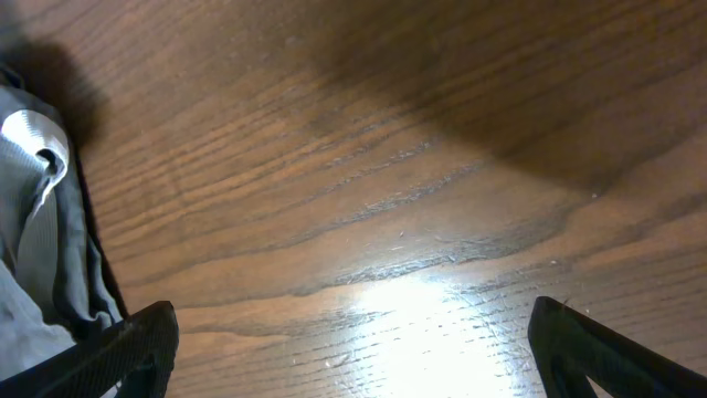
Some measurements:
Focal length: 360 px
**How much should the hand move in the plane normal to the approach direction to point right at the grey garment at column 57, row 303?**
18.3 cm to the left and 8.1 cm down

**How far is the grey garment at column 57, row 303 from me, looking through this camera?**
22.1 cm

